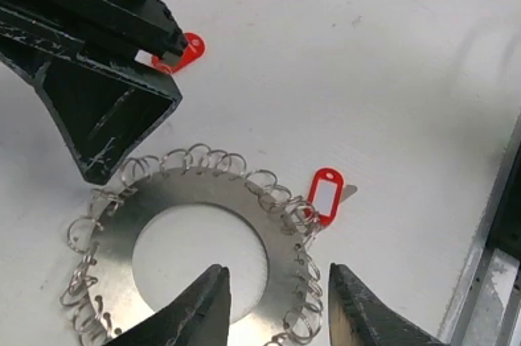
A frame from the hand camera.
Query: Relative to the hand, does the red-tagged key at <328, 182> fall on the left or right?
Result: right
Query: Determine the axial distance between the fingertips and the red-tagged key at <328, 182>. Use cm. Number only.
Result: 17.9
